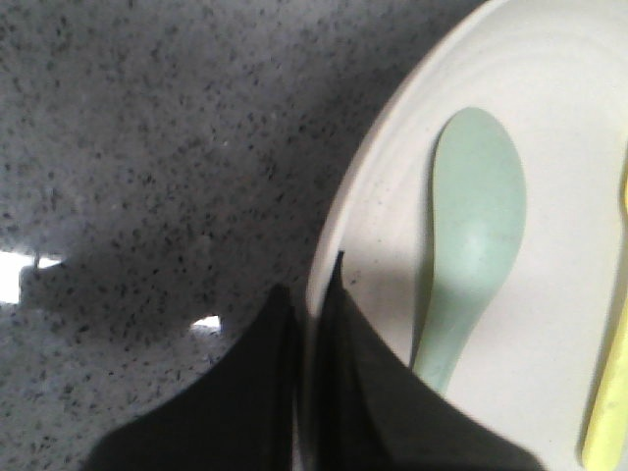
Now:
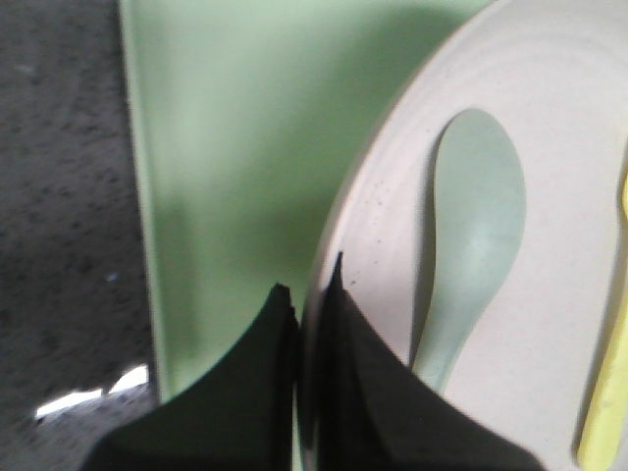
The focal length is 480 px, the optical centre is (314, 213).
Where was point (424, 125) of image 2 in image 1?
moved
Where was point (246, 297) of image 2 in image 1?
out of view
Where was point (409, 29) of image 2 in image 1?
out of view
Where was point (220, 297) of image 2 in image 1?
out of view
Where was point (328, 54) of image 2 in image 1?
out of view
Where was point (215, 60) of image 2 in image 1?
out of view
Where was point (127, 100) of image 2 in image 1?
out of view
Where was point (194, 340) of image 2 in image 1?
out of view
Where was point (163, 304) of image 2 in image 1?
out of view
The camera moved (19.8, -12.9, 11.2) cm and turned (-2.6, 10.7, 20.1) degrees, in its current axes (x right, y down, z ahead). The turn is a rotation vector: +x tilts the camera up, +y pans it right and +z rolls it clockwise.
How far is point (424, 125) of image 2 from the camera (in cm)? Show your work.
Match in image 1: it moved, so can't triangulate
Estimated depth ≈ 16.0 cm
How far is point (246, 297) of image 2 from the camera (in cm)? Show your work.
Match in image 1: out of view, so can't triangulate
Estimated depth ≈ 18.4 cm
